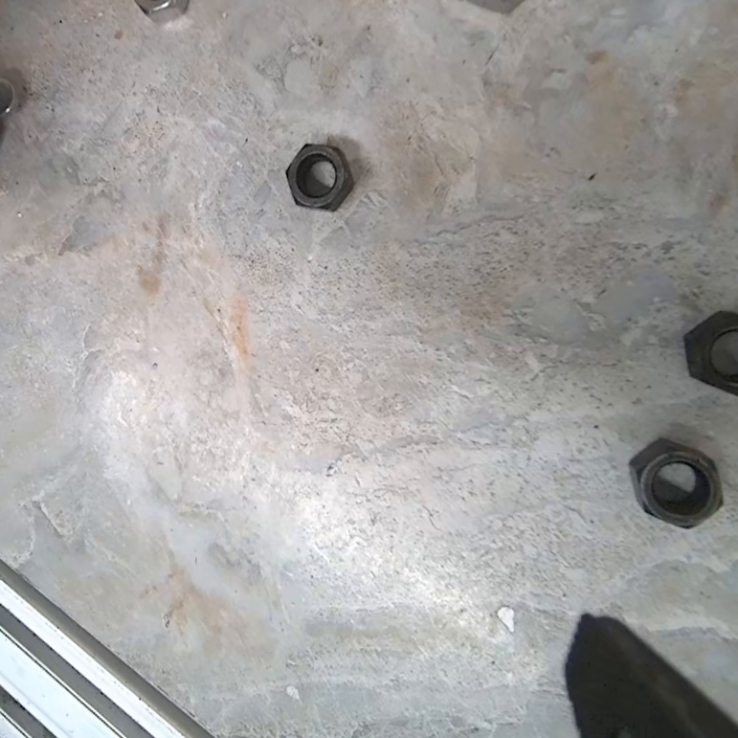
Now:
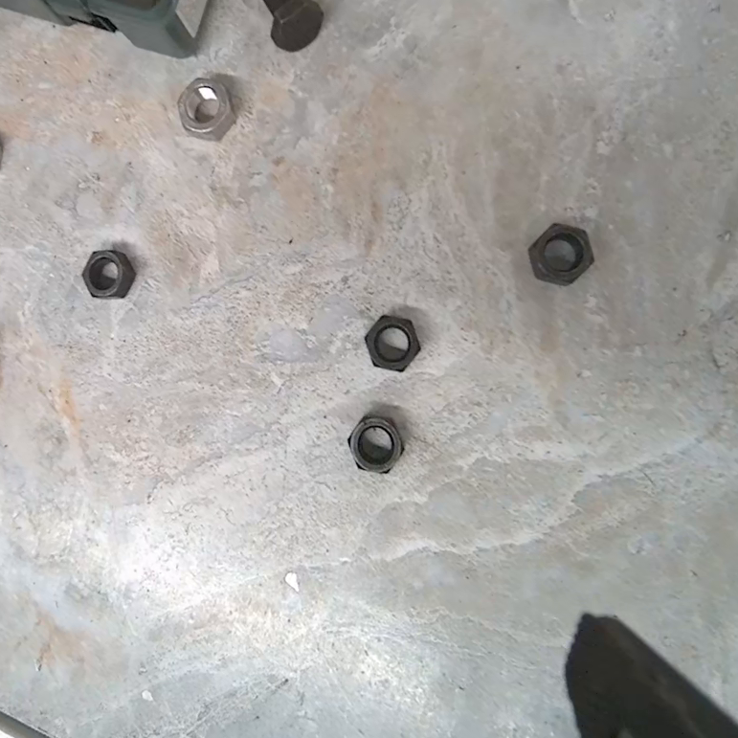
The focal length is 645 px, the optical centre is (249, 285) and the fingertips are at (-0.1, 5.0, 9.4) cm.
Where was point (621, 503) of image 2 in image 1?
out of view
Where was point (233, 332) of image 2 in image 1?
[480, 287]
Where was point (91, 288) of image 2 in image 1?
[295, 192]
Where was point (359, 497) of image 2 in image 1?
[625, 540]
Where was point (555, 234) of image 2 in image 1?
out of view
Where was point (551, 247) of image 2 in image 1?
out of view
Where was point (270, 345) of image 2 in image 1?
[533, 314]
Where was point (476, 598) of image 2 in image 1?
out of view
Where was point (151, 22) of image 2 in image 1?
out of view
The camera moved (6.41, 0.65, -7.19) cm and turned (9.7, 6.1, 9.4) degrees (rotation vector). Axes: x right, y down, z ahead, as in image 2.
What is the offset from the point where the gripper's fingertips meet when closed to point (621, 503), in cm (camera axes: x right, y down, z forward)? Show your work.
Same point in image 1: out of view, so can't triangulate
Depth ≈ 24.8 cm
Right of the camera ≈ 14.4 cm
Down from the camera ≈ 7.8 cm
Offset = (right, down, depth) − fingertips = (14.4, 7.8, 24.8) − (-0.1, 5.0, 9.4) = (14.5, 2.8, 15.4) cm
If I closed now, would that point be between the fingertips? no
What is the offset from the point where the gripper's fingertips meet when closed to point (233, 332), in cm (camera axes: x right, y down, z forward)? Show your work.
Same point in image 1: (480, 287)
Lens distortion: small
Without the rotation = (480, 287) rotated by (-9.7, -6.1, -9.4) degrees = (413, 363)
Parallax in x = 413 − 233 = 180 px
Pixels from centre = 413 − 249 = 164 px
Depth = (focal length × move right − pixels from centre × move ahead) / parallax = (645 × 6.41 − 164 × (-7.19)) / 180 = (4134.45 − (-1179.16)) / 180 = 5313.61 / 180 = 29.5 cm
Right of the camera ≈ -0.8 cm
Down from the camera ≈ 2.0 cm
Offset = (right, down, depth) − fingertips = (-0.8, 2.0, 29.5) − (-0.1, 5.0, 9.4) = (-0.7, -3.0, 20.1) cm
If I closed now, would that point be between the fingertips? no
